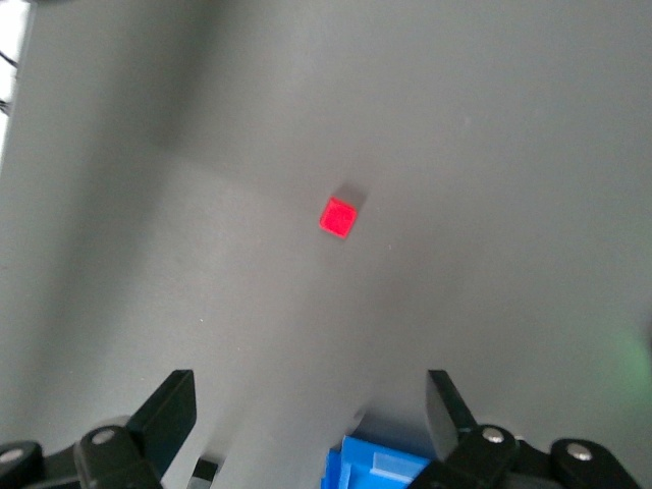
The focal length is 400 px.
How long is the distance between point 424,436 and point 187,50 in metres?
0.673

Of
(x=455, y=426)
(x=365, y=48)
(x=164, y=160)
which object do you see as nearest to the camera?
(x=455, y=426)

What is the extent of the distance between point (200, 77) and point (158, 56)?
0.170 ft

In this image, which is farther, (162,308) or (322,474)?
(322,474)

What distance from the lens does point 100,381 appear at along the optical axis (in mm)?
613

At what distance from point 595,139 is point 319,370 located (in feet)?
1.639

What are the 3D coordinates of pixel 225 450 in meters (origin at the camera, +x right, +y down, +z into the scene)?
(-0.176, 0.350, 0.669)

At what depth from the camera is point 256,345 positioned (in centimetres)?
59.7

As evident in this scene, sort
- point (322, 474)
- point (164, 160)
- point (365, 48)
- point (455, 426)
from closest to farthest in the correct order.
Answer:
point (455, 426), point (365, 48), point (164, 160), point (322, 474)

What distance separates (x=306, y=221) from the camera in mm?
531

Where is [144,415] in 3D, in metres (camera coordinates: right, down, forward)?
(-0.056, 0.052, 0.119)

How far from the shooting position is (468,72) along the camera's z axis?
0.470 metres

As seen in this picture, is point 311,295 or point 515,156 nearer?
point 515,156

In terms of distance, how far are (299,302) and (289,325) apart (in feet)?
0.137

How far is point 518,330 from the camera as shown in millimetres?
596

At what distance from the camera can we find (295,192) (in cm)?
51.6

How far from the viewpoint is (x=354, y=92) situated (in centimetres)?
47.5

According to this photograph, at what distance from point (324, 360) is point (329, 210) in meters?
0.249

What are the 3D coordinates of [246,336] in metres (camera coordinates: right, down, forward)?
(-0.124, 0.136, 0.590)

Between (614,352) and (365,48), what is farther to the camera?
(614,352)

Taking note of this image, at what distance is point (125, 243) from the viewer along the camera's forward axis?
0.535m

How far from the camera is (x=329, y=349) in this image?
602 mm

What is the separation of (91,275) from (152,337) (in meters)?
0.124
